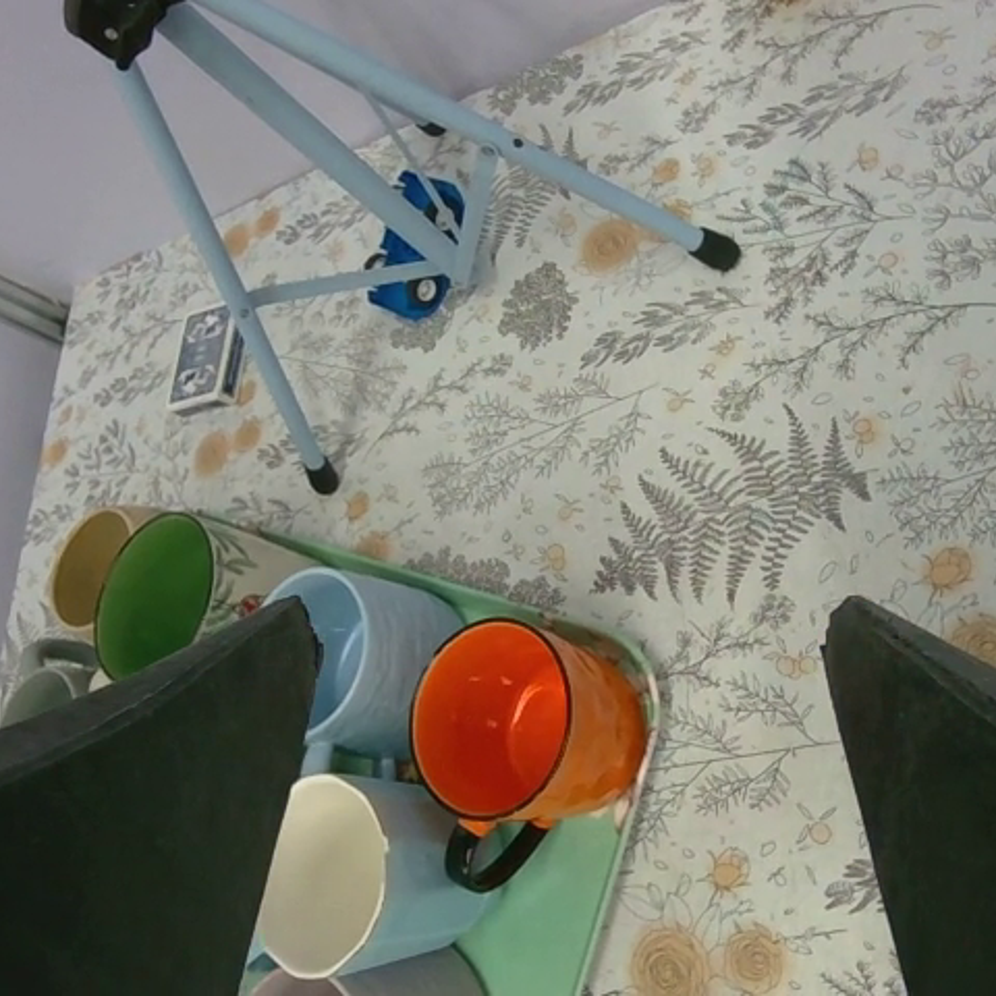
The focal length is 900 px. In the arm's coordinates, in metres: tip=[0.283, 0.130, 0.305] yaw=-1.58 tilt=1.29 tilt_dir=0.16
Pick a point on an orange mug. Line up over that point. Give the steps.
Orange mug: pixel (523, 704)
Where the gripper would land: (916, 761)
Gap right in the picture ≈ -0.190 m
Gap up in the picture ≈ 0.036 m
Picture right, in the arm's axes = (cos(yaw), sin(yaw)) = (cos(-1.58), sin(-1.58)) = (-0.009, -1.000)
Picture up, in the arm's axes = (-sin(yaw), cos(yaw)) = (1.000, -0.009)
Move = gap right × picture right + gap up × picture up = -0.190 × (-0.009, -1.000) + 0.036 × (1.000, -0.009) = (0.038, 0.190) m
New position = tip + move = (0.283, 0.130) + (0.038, 0.190) = (0.321, 0.320) m
Length of the move = √(0.038² + 0.190²) = 0.194 m
Lined up already (within 0.02 m)? 0.194 ≥ 0.02, so no
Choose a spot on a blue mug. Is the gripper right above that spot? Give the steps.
Blue mug: pixel (384, 623)
Where the gripper would land: (916, 761)
Gap right in the picture ≈ -0.238 m
Gap up in the picture ≈ 0.074 m
Picture right, in the arm's axes = (cos(yaw), sin(yaw)) = (cos(-1.58), sin(-1.58)) = (-0.009, -1.000)
Picture up, in the arm's axes = (-sin(yaw), cos(yaw)) = (1.000, -0.009)
Move = gap right × picture right + gap up × picture up = -0.238 × (-0.009, -1.000) + 0.074 × (1.000, -0.009) = (0.076, 0.237) m
New position = tip + move = (0.283, 0.130) + (0.076, 0.237) = (0.359, 0.367) m
Length of the move = √(0.076² + 0.237²) = 0.249 m
Lined up (within 0.02 m)? 0.249 ≥ 0.02, so no
